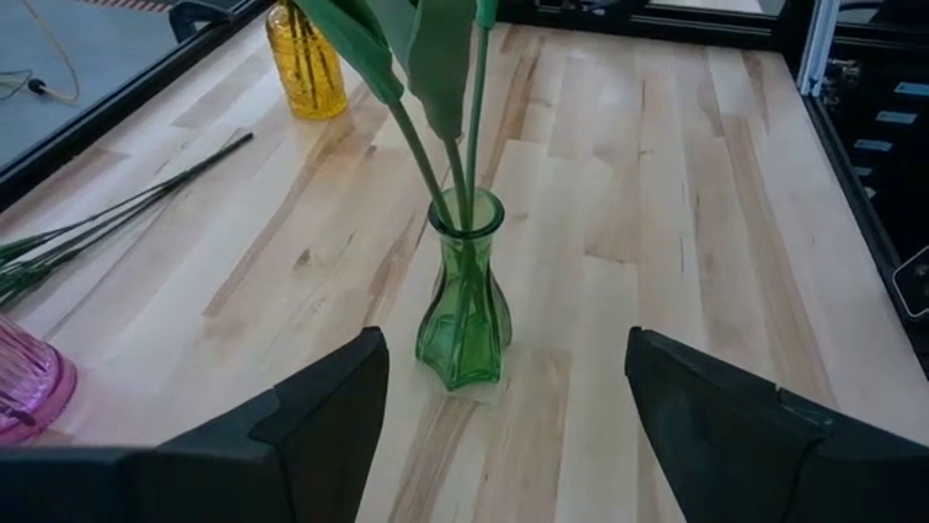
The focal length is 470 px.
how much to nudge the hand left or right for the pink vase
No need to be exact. Left 268 mm
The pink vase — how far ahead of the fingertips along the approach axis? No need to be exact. Approx. 142 mm
